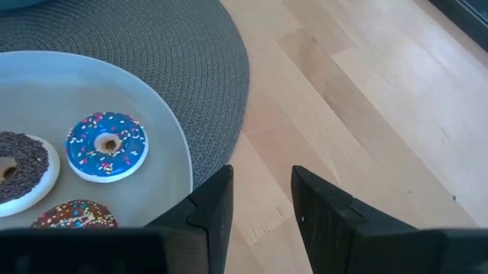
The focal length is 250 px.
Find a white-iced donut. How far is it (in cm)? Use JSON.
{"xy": [24, 189], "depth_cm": 14.1}
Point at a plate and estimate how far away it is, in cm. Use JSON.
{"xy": [59, 87], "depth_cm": 18.9}
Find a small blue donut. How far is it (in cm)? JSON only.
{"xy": [99, 162], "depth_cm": 15.7}
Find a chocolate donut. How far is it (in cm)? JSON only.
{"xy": [78, 213], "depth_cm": 14.1}
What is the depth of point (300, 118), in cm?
23.6
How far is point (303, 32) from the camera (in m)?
0.287
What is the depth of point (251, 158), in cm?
20.8
